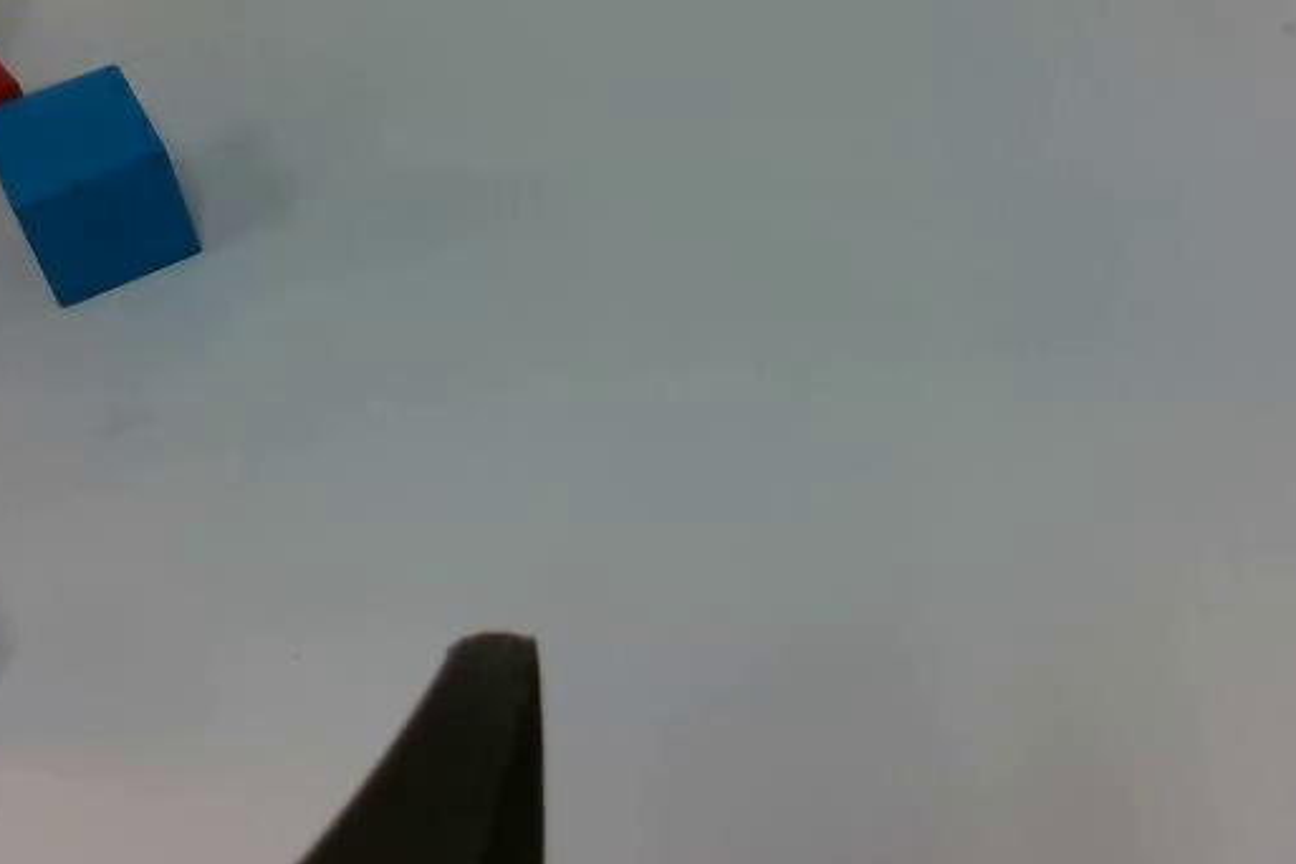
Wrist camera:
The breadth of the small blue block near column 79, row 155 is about 48 millimetres.
